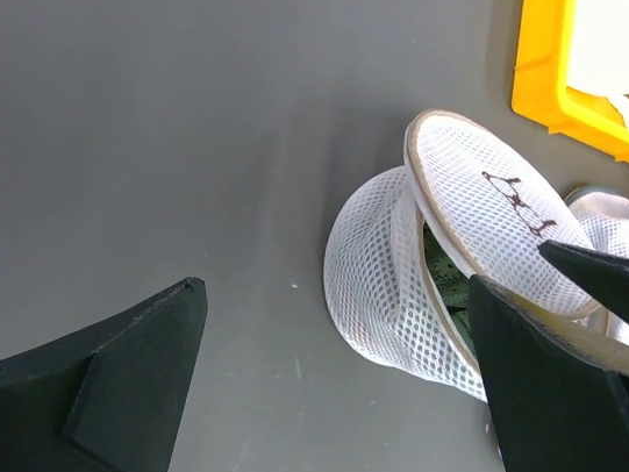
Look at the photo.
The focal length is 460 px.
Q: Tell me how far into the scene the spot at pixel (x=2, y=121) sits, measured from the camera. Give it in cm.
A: 24.5 cm.
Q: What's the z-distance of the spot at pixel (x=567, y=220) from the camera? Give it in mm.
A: 291 mm.
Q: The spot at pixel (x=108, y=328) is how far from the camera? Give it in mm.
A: 102 mm.
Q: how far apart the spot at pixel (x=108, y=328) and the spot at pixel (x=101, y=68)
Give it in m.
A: 0.217 m.
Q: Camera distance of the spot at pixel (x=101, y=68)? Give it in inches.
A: 10.5 in.
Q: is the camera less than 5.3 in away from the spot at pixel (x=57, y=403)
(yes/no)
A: Yes.
